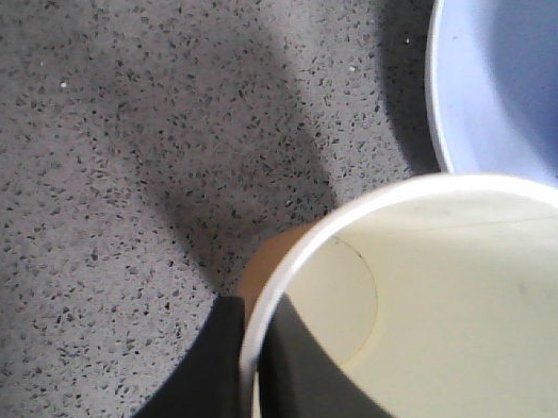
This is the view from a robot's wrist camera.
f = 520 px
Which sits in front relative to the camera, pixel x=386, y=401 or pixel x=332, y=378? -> Pixel x=332, y=378
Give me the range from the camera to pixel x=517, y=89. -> About 9 inches
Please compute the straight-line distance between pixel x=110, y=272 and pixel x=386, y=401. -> About 4 inches
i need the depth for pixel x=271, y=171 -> About 9 inches
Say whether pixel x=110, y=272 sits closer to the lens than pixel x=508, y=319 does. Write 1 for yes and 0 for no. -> 0
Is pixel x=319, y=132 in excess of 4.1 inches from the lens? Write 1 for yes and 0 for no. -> 1
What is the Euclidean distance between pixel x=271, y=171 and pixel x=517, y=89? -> About 4 inches
